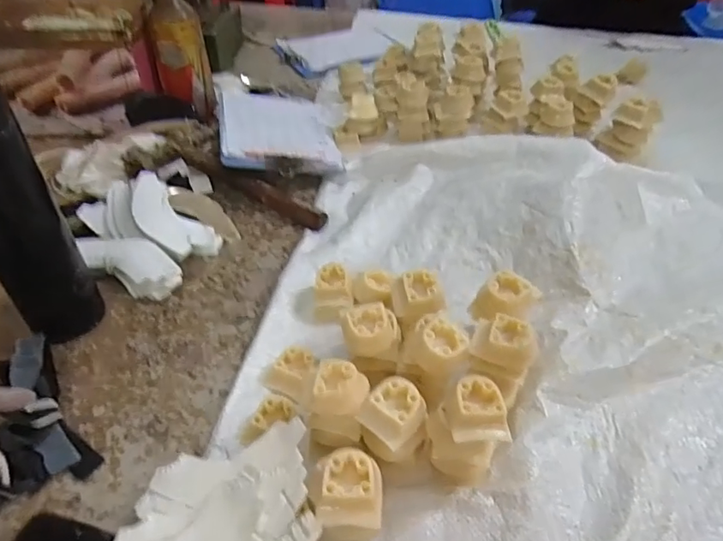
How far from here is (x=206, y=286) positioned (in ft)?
1.70

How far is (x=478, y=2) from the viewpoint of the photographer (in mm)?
2261

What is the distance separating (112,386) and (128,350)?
3.7 centimetres

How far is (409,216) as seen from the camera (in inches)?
22.42

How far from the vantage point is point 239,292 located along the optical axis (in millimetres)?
510

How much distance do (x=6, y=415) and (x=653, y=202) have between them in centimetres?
66.5

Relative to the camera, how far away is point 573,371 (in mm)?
414

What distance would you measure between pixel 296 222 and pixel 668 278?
39.7 cm

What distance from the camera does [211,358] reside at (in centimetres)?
45.1

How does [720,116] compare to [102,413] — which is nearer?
[102,413]

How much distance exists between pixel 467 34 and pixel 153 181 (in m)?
0.54

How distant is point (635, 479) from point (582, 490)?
3.8cm

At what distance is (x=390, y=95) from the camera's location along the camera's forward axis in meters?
0.74

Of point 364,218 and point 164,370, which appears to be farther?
point 364,218

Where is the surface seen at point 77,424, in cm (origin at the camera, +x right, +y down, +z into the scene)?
(-22.2, 12.0, 40.0)

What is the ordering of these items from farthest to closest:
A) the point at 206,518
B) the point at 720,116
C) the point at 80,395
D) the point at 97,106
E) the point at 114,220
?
1. the point at 720,116
2. the point at 97,106
3. the point at 114,220
4. the point at 80,395
5. the point at 206,518

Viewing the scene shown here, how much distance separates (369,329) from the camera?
395 millimetres

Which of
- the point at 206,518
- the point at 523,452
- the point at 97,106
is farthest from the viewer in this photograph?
the point at 97,106

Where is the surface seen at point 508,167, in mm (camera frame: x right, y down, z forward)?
(166, -117, 580)

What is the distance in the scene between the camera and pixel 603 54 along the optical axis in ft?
3.17

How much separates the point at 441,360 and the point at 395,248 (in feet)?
0.67

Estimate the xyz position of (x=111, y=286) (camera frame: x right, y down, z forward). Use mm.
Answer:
(-247, 16, 507)
